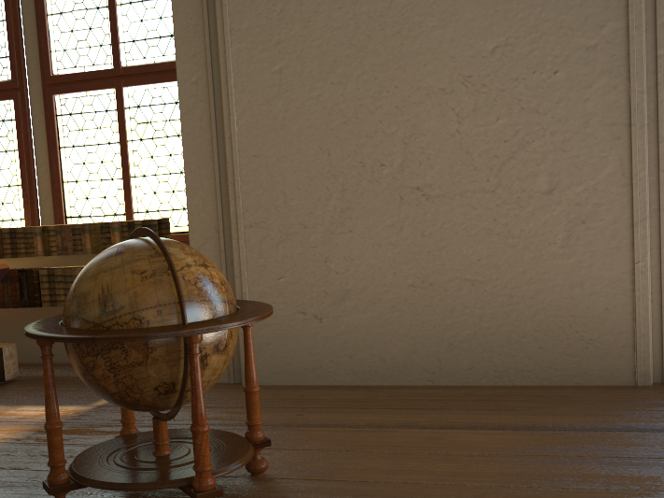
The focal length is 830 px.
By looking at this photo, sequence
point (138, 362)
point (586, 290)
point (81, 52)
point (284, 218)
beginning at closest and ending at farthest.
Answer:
point (138, 362)
point (586, 290)
point (284, 218)
point (81, 52)

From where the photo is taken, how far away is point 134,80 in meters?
7.95

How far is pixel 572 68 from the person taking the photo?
6203 mm

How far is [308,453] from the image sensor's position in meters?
4.98

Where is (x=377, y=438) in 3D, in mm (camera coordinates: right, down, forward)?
(288, 1197, 5211)

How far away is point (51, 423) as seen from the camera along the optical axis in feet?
13.0

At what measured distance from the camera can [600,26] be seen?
6141mm

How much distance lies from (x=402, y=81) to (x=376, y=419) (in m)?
2.60

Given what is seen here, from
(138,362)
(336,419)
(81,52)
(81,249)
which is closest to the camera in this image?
(138,362)

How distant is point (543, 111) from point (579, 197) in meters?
0.69

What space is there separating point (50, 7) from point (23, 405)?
3987mm

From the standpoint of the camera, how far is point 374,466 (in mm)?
4688

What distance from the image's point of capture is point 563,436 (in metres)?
5.07

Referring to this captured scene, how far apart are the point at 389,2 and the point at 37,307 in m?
4.75

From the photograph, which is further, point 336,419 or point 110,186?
point 110,186

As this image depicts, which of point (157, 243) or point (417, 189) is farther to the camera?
point (417, 189)

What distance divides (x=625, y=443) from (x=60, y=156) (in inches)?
234

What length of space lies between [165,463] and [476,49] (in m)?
3.90

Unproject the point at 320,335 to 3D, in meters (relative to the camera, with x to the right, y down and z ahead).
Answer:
(-0.09, 0.71, 6.77)

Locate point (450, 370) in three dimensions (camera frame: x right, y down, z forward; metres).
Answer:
(0.93, 0.96, 6.56)

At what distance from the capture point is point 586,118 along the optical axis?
6205 millimetres

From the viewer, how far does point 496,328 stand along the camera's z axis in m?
6.45

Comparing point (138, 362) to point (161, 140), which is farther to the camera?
point (161, 140)
